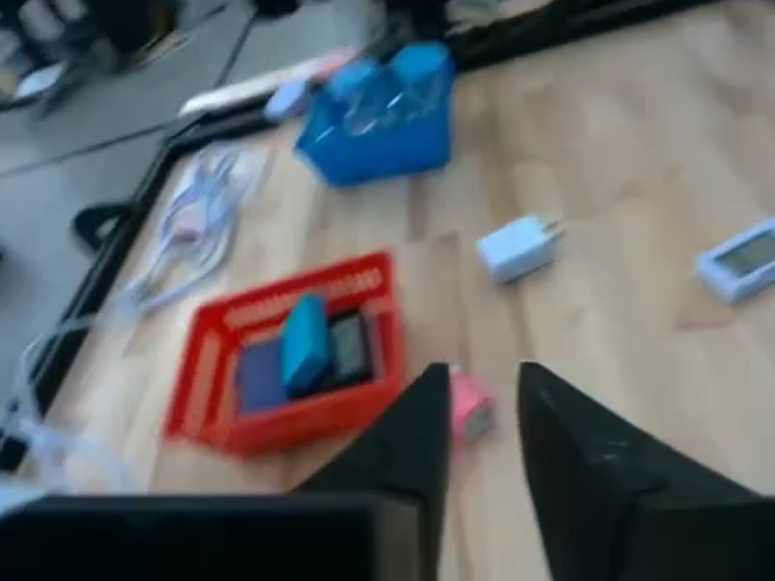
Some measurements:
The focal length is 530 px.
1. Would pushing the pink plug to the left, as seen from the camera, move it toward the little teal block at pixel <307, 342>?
yes
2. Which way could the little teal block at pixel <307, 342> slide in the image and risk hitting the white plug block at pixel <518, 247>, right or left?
right
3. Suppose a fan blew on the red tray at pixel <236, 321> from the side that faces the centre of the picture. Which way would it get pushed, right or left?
left
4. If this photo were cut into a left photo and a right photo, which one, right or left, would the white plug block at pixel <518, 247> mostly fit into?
right
